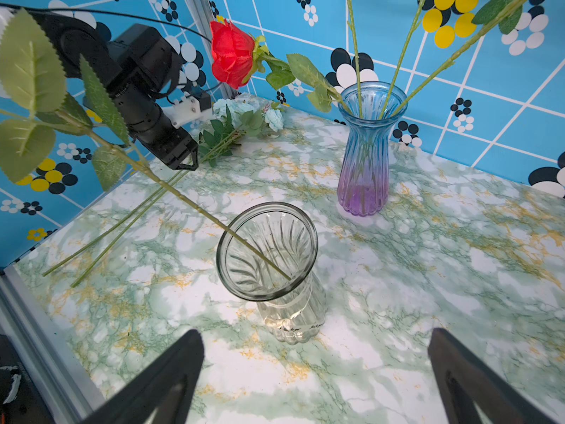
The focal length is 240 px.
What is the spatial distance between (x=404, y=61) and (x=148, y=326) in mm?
663

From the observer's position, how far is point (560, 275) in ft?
1.17

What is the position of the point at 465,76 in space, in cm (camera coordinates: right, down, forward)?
(34.8, -24.0, 40.5)

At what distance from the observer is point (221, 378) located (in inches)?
14.31

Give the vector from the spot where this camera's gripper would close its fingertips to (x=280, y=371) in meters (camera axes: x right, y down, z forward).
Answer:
(-0.013, 0.170, 0.259)

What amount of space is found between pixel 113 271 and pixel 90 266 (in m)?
0.04

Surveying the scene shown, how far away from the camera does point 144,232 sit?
540mm

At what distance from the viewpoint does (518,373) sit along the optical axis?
0.30 meters

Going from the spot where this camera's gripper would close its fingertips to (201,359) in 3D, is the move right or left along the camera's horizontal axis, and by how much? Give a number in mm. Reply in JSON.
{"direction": "left", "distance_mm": 44}

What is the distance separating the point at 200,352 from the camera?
100 millimetres

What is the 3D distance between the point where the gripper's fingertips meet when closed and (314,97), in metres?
0.28

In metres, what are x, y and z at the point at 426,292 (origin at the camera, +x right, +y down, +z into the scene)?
(0.247, 0.127, 0.380)

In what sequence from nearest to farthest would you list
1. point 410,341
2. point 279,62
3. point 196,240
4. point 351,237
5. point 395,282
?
point 279,62, point 410,341, point 395,282, point 351,237, point 196,240

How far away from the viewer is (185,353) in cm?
9.6

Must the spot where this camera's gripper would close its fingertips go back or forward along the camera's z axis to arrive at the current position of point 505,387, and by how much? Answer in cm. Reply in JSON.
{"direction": "back", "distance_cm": 3.7}

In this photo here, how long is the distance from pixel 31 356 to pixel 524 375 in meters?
0.75

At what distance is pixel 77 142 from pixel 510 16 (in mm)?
803

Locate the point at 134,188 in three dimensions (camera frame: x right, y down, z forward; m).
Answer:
(-0.354, -0.055, 0.623)

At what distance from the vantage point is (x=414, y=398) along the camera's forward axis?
0.31 metres

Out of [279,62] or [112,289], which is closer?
[279,62]

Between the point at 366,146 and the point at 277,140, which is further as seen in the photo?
the point at 277,140

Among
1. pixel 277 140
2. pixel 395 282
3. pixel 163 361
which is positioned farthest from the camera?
pixel 277 140

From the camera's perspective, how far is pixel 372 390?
12.68 inches

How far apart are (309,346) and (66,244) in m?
0.54

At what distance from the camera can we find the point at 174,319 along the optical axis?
0.42 m

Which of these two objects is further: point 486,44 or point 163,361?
point 486,44

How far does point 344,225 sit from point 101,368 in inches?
17.91
